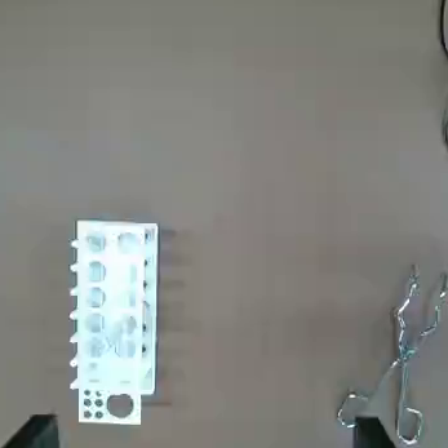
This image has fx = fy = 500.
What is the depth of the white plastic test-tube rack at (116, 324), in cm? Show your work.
Real size ~ 22.2 cm
Edge pixels: (111, 422), (115, 222)
Apparent size = sqrt((115 - 111)**2 + (422 - 222)**2) = 200 px
Distance from the camera = focal length * real size / apparent size = 500 * 22.2 / 200 = 55.5 cm
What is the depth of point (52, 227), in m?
0.630
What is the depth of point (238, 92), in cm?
61.1
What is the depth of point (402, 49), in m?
0.604
